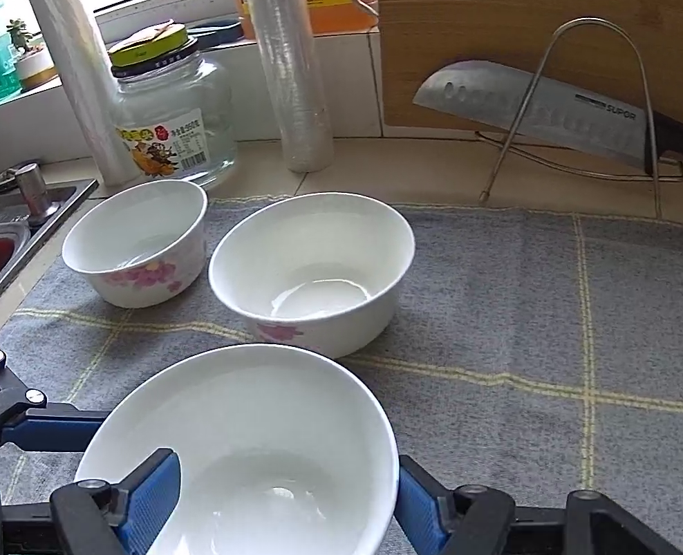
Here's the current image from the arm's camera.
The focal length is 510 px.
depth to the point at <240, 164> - 49 centimeters
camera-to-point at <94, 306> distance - 35 centimeters
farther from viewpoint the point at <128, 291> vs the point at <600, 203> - The point at <600, 203>
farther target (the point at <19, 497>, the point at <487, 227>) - The point at <487, 227>
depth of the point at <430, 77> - 36 centimeters
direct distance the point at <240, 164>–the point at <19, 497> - 36 centimeters
